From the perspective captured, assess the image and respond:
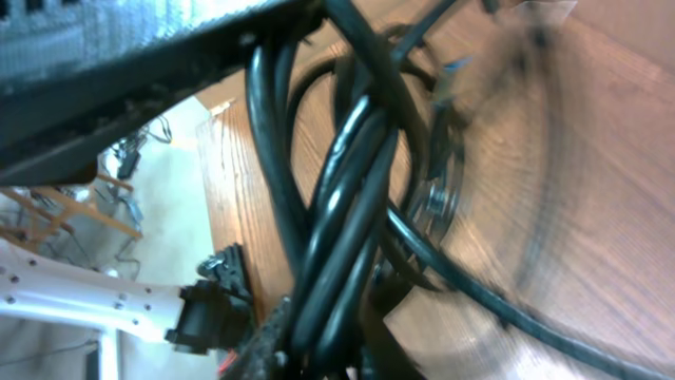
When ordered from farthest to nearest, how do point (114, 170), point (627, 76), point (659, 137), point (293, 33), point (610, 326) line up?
point (114, 170)
point (627, 76)
point (659, 137)
point (610, 326)
point (293, 33)

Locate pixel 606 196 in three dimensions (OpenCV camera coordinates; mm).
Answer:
(371, 12, 460)

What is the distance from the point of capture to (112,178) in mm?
2284

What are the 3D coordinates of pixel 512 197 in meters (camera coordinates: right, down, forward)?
(0.264, 0.014, 0.506)

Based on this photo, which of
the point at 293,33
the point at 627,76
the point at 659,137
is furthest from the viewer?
the point at 627,76

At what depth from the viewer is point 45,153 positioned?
0.07m

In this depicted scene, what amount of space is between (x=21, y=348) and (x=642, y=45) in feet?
9.08

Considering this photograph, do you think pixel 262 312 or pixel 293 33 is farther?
pixel 262 312

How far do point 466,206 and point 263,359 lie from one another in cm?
51.1

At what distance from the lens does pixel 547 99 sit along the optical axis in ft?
1.85

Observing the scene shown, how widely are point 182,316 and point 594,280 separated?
50.8 centimetres

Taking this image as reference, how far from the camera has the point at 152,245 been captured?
196.2 cm

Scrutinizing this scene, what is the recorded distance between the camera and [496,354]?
0.42 metres

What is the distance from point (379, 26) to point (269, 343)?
0.87 metres

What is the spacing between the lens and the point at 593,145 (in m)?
0.50

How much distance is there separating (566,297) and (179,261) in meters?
1.81

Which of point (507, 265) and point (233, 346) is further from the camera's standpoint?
point (233, 346)

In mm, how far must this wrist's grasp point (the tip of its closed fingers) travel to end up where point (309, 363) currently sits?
24

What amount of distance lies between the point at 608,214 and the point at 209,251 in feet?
5.54

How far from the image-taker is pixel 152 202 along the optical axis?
2.16 metres

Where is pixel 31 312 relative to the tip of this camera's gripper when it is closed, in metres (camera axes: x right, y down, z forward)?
(-0.286, 0.083, 0.225)

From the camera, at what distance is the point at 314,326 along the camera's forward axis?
0.07 meters

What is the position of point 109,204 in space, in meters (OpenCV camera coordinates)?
(-1.515, 0.108, 2.284)

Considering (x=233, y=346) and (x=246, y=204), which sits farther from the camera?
(x=246, y=204)

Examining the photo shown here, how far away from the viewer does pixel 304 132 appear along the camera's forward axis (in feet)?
2.39

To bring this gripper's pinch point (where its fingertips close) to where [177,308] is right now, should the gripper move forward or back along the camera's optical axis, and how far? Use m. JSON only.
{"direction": "forward", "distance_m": 0.316}

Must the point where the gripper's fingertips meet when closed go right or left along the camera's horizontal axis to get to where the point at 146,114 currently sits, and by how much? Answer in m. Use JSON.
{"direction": "left", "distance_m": 0.037}
